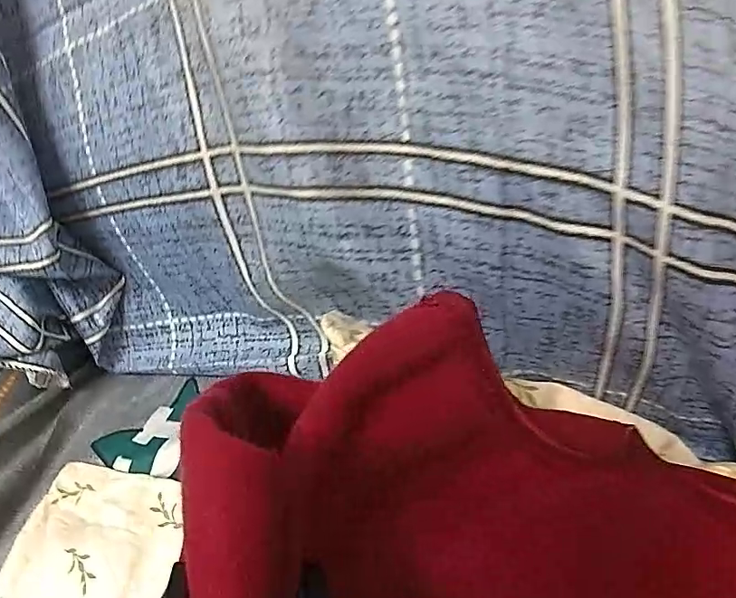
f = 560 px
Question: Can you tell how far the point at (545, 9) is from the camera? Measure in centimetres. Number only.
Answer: 13.9

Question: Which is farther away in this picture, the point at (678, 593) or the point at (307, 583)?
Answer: point at (678, 593)

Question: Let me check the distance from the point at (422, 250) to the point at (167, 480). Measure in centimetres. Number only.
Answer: 14.4

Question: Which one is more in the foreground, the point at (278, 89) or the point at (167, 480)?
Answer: point at (278, 89)

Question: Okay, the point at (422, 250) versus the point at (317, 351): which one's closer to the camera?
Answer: point at (422, 250)

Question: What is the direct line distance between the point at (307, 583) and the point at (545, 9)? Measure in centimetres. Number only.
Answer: 15.9

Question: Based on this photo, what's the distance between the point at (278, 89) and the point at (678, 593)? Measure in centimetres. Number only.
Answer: 20.0

